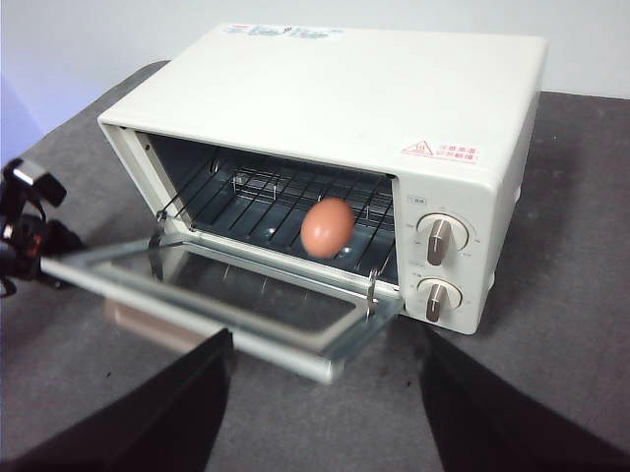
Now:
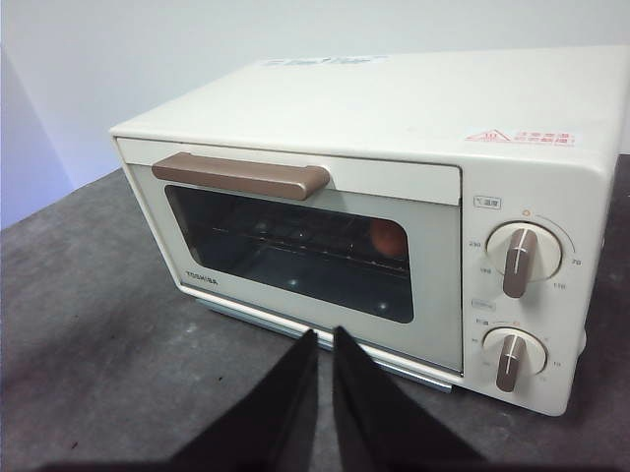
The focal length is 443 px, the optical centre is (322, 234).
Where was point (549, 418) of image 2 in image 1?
[466, 335]
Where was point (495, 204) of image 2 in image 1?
[422, 201]
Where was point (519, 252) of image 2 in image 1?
[436, 239]
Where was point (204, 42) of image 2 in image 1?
out of view
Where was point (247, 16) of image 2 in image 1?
out of view
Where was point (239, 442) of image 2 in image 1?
on the gripper
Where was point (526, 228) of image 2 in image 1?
[443, 219]
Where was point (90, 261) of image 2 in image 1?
[80, 212]
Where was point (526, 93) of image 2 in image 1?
[453, 96]
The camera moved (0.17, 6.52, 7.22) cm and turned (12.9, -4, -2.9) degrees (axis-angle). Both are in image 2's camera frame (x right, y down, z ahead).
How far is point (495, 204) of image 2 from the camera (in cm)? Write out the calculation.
Match in image 1: (422, 201)
Lens distortion: small
With the camera's turn undone = (422, 201) rotated by (-12.9, 4, 2.9) degrees = (455, 308)
Disparity in y = 308 − 204 = 104 px
Pixels from centre = 308 − 234 = 74 px
Depth = (focal length × move down − pixels from centre × move ahead) / disparity = (443 × 6.52 − 74 × 7.22) / 104 = (2888.36 − 534.28) / 104 = 2354.08 / 104 = 22.6 cm
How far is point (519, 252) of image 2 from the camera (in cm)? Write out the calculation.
Match in image 1: (436, 239)
Lens distortion: small
With the camera's turn undone = (436, 239) rotated by (-12.9, 4, 2.9) degrees = (471, 349)
Disparity in y = 349 − 252 = 97 px
Pixels from centre = 349 − 234 = 115 px
Depth = (focal length × move down − pixels from centre × move ahead) / disparity = (443 × 6.52 − 115 × 7.22) / 97 = (2888.36 − 830.3) / 97 = 2058.06 / 97 = 21.2 cm
